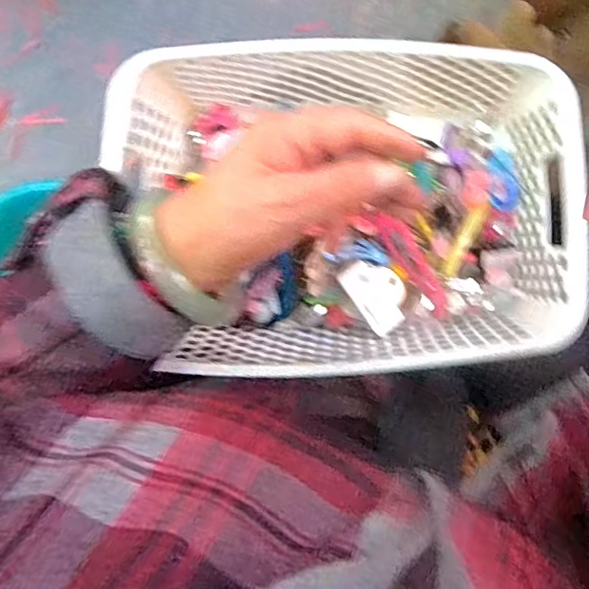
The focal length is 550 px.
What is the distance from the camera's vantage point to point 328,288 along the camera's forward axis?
0.404 m

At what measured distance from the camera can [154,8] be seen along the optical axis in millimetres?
868

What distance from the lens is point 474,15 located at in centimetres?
81.3

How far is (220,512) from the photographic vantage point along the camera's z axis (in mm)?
233

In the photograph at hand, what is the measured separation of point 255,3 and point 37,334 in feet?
2.453

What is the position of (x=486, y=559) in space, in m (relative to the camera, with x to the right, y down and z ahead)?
(0.081, 0.103, 0.242)

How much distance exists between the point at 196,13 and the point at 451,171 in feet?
2.099

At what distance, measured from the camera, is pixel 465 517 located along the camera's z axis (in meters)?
0.249

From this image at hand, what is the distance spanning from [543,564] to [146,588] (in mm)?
164

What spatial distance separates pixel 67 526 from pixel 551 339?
0.258m

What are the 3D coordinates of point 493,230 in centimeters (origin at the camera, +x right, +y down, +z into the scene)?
(15.4, -5.0, 40.4)

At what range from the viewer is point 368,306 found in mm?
390

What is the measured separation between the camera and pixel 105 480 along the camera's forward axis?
9.57 inches

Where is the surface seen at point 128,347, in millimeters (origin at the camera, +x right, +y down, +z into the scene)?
(-72, 19, 283)

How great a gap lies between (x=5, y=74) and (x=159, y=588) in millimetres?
936

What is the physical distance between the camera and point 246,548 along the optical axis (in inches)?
8.82

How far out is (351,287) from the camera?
15.26 inches
